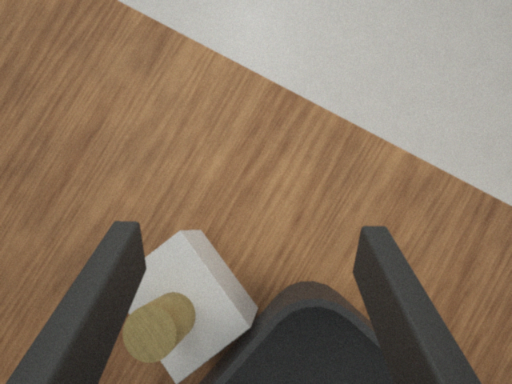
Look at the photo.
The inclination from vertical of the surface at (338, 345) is 90°.
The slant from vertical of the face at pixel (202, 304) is 90°.
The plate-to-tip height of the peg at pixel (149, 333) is 45 mm.
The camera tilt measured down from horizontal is 82°.
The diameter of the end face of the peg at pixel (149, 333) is 35 mm.
